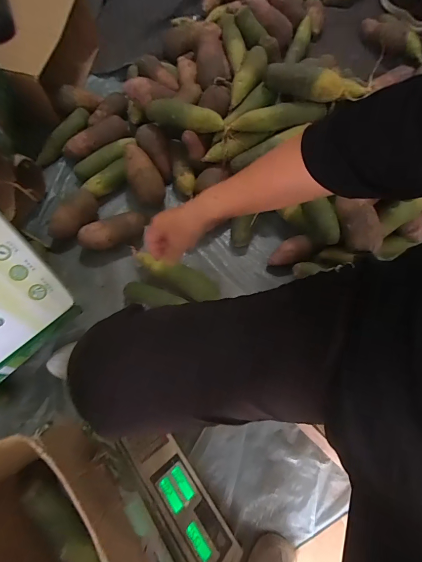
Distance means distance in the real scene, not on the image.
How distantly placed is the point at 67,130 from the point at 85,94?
0.124 metres

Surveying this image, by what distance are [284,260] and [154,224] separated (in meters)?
0.389

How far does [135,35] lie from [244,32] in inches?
13.29

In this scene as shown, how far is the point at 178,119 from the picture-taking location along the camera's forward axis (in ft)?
2.485

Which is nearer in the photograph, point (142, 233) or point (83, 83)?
point (142, 233)

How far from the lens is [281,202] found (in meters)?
0.378

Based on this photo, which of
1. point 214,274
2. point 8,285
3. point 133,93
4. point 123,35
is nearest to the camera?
point 8,285

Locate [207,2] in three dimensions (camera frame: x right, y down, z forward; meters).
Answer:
(-0.011, -0.923, 1.031)

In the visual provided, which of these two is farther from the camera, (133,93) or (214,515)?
(133,93)

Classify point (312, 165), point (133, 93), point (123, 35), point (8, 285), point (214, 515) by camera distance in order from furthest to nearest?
point (123, 35), point (133, 93), point (214, 515), point (8, 285), point (312, 165)

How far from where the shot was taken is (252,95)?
2.503 feet

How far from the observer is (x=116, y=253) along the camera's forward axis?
758 mm

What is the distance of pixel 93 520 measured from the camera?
29.3 centimetres

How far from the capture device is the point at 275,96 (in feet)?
2.460

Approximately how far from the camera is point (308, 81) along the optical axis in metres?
0.697

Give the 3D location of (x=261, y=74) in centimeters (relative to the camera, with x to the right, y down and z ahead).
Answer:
(12.2, -49.7, 74.9)

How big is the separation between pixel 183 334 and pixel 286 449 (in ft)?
1.500

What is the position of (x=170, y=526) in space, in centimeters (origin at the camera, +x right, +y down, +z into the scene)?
(-6.6, 40.5, 51.3)

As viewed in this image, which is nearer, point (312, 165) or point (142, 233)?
point (312, 165)

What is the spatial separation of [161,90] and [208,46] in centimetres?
15.9

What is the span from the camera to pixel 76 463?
0.326 meters

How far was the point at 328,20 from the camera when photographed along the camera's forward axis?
1056 mm

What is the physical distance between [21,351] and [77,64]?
92.1cm
